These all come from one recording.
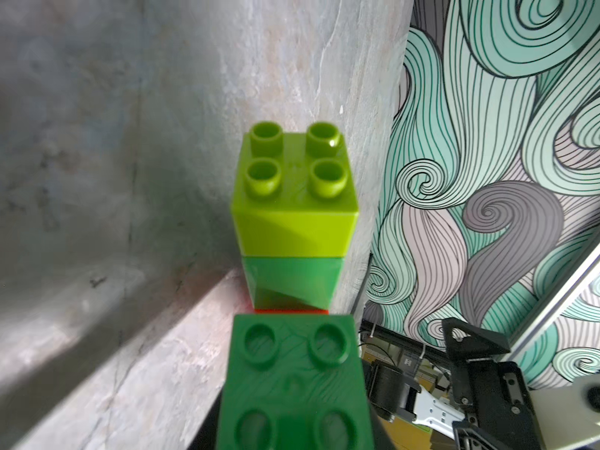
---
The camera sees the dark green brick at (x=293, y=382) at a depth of 2.2 inches.
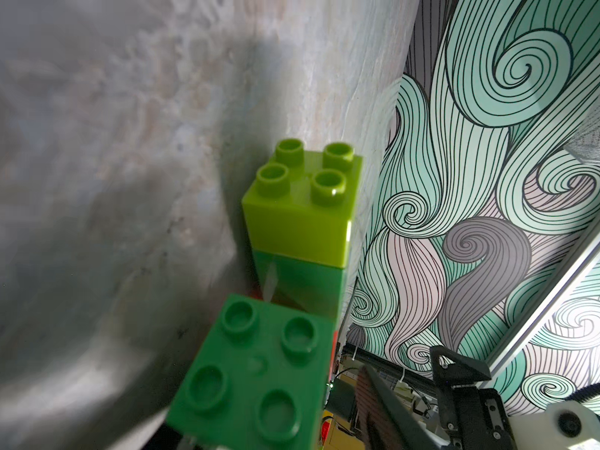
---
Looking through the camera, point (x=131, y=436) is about 2.5 inches away.
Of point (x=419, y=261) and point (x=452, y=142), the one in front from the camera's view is point (x=452, y=142).
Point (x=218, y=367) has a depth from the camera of 2.4 inches.
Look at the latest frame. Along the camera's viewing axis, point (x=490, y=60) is 18.5 inches out.
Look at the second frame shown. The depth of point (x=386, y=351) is 34.9 inches.
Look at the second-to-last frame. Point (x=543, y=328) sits 24.6 inches from the camera.
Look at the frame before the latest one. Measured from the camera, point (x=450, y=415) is 18.3 inches away.
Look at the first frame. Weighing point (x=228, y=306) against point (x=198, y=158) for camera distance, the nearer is point (x=198, y=158).
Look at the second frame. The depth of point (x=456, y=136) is 21.1 inches.
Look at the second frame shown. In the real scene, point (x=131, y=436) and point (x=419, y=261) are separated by 28.5 inches, point to point.
